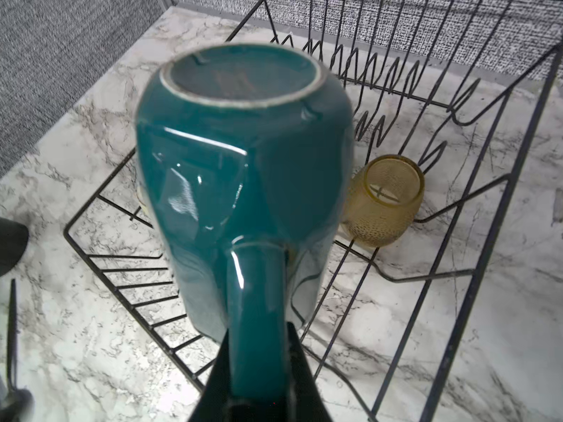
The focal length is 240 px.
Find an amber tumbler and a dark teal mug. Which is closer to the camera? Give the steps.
Amber tumbler: pixel (395, 190), depth ≈ 21.3 cm
Dark teal mug: pixel (209, 124), depth ≈ 6.5 cm
Comparison: 6.5 < 21.3
Closer: dark teal mug
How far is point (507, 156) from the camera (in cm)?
29.8
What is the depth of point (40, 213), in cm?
44.4
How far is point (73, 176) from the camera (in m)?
0.468
